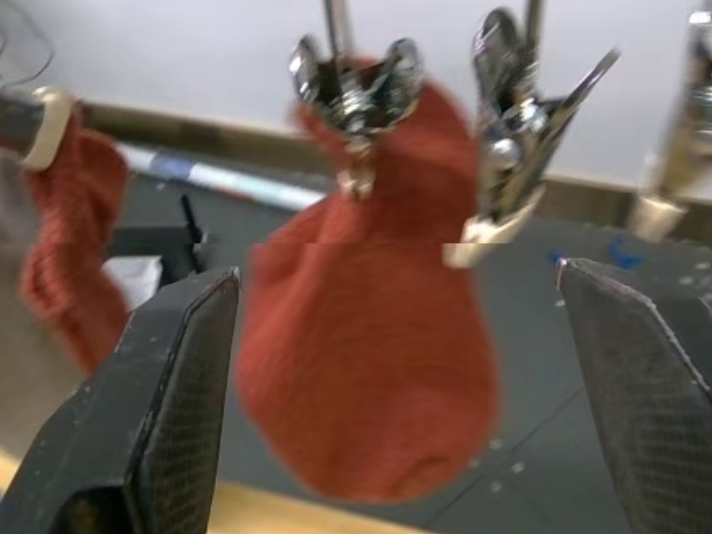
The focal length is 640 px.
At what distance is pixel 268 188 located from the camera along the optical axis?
1.239 m

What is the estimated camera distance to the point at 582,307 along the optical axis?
0.100 meters

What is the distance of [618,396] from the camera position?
0.283ft

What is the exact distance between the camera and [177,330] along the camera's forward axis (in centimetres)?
7.7

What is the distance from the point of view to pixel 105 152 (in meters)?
0.245

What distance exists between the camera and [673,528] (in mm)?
73

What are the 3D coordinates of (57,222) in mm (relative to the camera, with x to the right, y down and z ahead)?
(-105, -15, 222)

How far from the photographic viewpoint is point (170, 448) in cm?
6.9

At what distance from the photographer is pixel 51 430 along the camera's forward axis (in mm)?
67

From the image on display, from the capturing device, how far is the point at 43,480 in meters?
0.062

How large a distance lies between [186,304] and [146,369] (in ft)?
0.045

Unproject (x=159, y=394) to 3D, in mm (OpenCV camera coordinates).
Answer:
(-21, 13, 68)

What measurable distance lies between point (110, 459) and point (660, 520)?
0.199 ft

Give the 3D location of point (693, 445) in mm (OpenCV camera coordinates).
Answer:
(36, 19, 70)
